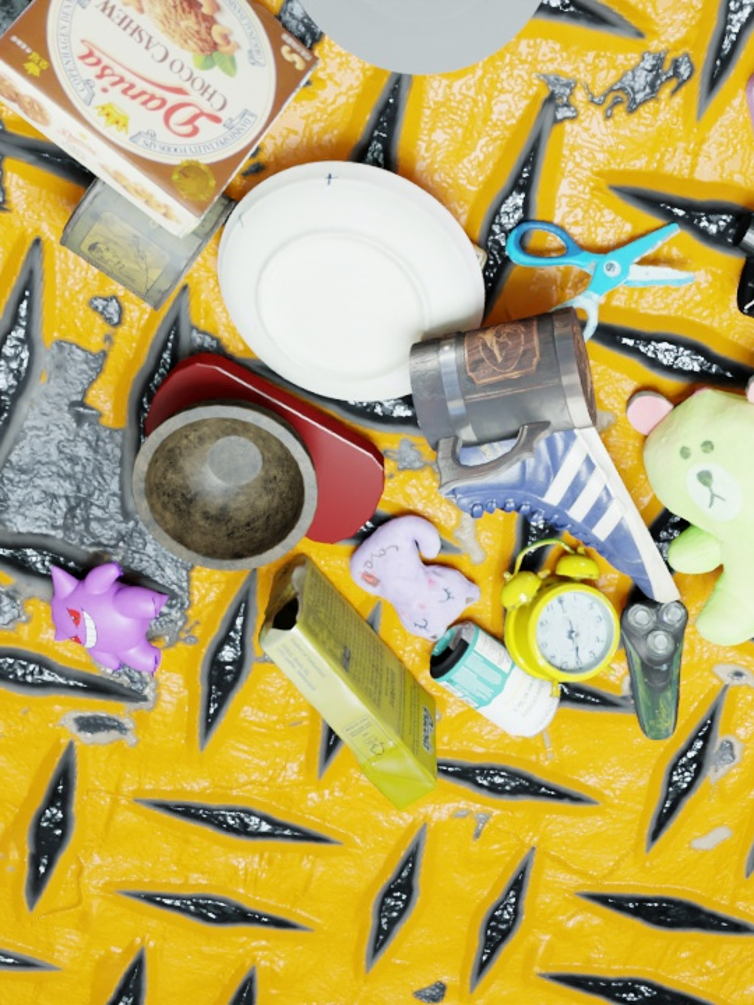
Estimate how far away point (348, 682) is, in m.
0.946
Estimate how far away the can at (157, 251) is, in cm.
82.4
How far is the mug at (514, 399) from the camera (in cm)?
82.9
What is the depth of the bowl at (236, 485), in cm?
87.6
